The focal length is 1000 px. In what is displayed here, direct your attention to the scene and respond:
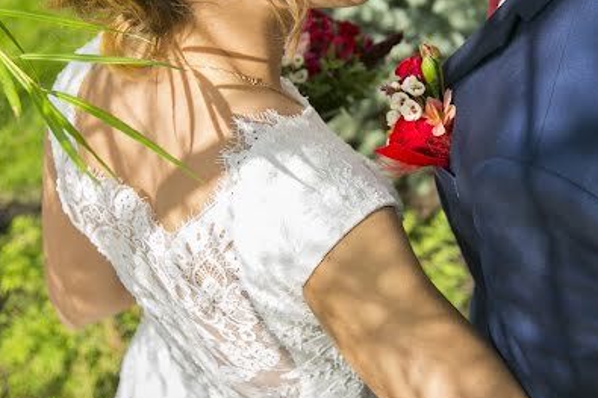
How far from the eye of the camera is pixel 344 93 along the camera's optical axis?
2.69 meters

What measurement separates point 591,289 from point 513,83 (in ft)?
1.12

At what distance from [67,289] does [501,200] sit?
4.57ft

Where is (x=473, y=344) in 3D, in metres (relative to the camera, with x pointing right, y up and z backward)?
(0.27, -0.22, -1.55)

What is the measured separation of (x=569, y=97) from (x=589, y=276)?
0.27 m

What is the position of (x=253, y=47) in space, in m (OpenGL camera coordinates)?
(-0.09, 0.29, -1.93)

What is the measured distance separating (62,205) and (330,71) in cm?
80

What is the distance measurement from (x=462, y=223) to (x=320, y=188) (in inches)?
12.3

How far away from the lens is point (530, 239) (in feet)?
4.85

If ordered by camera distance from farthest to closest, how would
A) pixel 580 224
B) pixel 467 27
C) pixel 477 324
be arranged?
pixel 467 27
pixel 477 324
pixel 580 224

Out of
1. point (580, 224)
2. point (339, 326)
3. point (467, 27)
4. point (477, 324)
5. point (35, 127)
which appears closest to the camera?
point (580, 224)

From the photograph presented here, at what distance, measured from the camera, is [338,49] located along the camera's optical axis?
268cm

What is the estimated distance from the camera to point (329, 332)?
1.75 meters

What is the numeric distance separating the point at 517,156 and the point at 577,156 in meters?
0.10

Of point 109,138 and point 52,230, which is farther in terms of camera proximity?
point 52,230

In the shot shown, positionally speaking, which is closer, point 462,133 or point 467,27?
point 462,133

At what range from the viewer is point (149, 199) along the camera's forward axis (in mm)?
1910

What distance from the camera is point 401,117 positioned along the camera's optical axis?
1907mm

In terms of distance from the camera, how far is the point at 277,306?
1870mm

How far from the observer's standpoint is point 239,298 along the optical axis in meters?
1.88

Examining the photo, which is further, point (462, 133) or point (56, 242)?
point (56, 242)

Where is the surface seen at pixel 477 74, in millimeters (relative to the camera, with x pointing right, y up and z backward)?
(307, 212, -1685)

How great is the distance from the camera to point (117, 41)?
1.93 m
